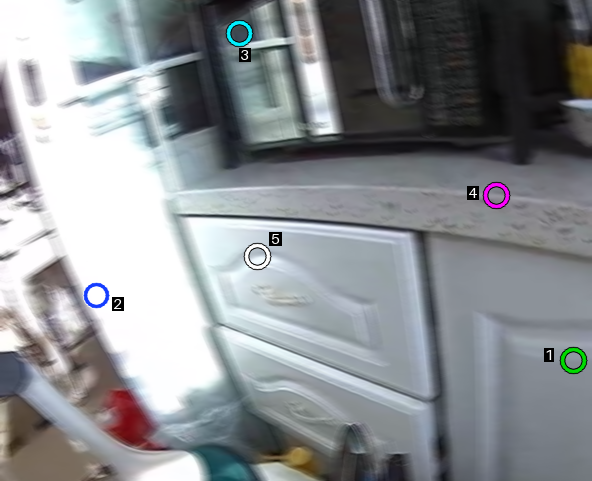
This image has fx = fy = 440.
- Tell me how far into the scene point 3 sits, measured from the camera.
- 64.6 centimetres
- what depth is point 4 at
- 33.2 centimetres
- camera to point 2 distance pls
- 69.9 centimetres
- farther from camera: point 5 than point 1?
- yes
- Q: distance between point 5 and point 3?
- 35.9 centimetres
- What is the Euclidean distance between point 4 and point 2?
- 63.3 centimetres
